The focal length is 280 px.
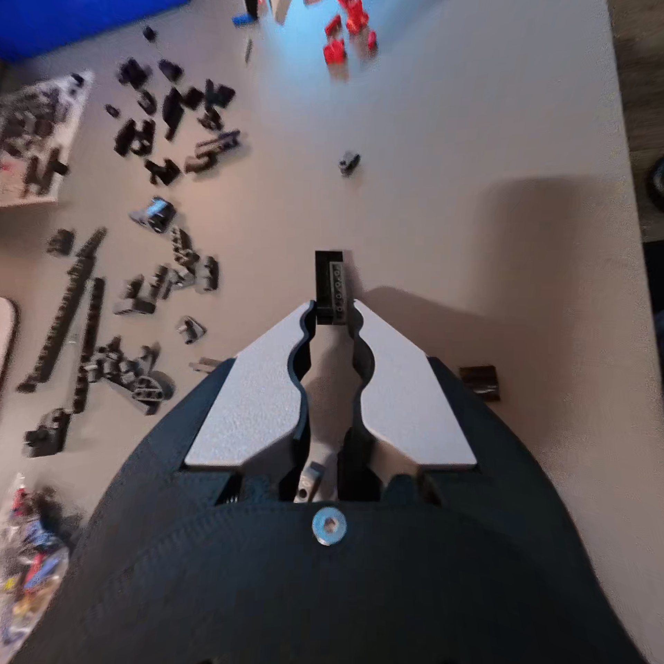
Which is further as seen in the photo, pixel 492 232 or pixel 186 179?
pixel 186 179

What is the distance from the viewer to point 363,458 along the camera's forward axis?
76 millimetres

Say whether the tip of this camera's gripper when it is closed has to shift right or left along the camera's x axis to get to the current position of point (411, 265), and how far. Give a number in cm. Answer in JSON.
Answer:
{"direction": "right", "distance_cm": 4.6}

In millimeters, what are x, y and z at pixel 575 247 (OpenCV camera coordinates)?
(124, -43, 141)

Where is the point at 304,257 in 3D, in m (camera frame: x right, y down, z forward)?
(-0.018, -0.048, 0.181)

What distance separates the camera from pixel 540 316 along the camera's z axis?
0.457ft

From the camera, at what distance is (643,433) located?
0.12m

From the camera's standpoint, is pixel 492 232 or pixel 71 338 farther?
pixel 71 338

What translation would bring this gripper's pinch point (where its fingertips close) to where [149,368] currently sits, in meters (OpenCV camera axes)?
(-0.126, 0.040, 0.041)

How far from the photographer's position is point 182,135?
23.5 centimetres

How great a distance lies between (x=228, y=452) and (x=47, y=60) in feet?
1.71

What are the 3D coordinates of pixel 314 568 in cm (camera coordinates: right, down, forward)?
(-0.3, 3.7, 4.4)

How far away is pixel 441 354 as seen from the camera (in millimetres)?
148

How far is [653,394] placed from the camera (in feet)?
0.40

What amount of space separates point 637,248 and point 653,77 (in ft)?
4.36

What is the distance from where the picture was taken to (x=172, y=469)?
0.06 metres

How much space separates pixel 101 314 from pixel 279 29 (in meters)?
0.27

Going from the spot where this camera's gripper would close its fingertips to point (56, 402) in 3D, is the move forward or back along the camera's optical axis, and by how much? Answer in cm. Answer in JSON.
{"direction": "forward", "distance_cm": 5.9}

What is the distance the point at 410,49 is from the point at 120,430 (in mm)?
328

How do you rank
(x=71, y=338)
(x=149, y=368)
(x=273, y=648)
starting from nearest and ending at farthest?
(x=273, y=648)
(x=149, y=368)
(x=71, y=338)

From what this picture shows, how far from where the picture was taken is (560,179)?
14.9cm

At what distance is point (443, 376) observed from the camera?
0.284ft

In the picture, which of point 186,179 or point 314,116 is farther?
point 186,179

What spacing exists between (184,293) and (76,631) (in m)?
0.19

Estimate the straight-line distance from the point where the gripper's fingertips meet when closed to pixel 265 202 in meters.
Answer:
0.10

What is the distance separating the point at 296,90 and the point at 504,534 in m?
0.28

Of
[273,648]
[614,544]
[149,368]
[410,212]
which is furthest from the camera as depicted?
[149,368]
